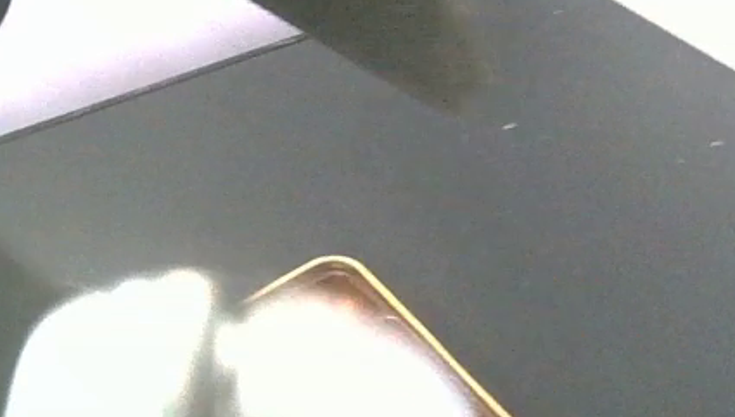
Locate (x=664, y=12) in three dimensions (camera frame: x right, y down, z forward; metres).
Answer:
(0.262, -0.173, 0.674)

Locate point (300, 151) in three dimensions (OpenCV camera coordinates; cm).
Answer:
(-5.0, -4.2, 54.7)

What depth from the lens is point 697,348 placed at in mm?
426

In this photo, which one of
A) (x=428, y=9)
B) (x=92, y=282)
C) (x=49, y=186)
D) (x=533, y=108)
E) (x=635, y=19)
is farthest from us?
(x=635, y=19)

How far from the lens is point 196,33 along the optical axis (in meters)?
0.68

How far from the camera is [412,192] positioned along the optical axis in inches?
20.22

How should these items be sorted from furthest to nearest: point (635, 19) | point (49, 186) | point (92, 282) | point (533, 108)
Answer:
point (635, 19)
point (533, 108)
point (49, 186)
point (92, 282)

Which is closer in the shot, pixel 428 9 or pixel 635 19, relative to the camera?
pixel 428 9

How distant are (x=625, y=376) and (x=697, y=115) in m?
0.25

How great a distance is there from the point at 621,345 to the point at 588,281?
46 mm

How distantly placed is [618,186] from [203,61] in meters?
0.40

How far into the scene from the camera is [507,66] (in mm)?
621

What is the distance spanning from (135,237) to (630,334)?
308 mm

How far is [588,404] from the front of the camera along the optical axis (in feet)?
1.32

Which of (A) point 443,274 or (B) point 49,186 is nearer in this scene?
(A) point 443,274

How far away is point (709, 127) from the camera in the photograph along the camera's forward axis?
0.56 metres

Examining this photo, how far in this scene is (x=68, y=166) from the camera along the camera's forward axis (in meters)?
0.54

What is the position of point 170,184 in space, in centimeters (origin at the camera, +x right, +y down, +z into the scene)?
(-14.0, -1.7, 52.3)

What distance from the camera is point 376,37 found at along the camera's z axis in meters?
0.12

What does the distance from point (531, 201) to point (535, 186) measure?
1.6cm

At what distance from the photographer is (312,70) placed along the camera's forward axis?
620 mm

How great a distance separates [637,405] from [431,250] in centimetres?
14.6
